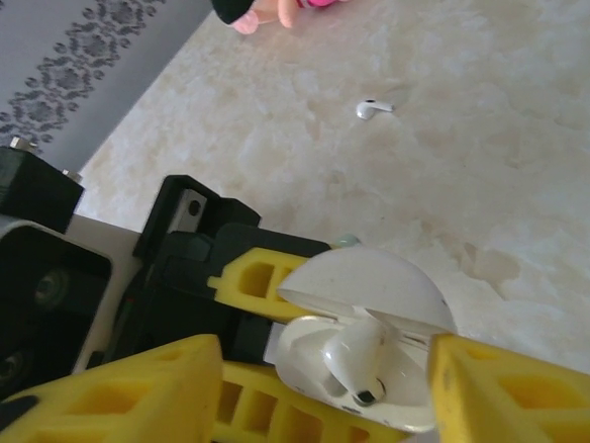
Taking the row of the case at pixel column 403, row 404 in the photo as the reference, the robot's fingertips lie above it.
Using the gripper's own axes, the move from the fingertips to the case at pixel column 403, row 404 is 0.02 metres right, 0.01 metres down and 0.01 metres back.
